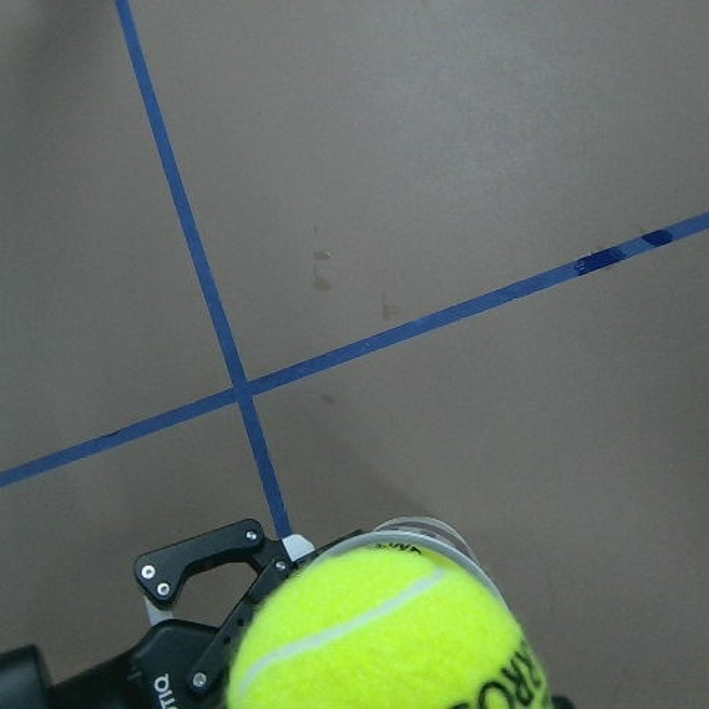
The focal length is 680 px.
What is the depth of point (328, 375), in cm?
44.3
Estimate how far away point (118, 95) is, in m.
0.510
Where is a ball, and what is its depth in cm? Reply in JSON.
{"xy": [375, 628], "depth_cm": 13.7}
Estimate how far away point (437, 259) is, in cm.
44.5
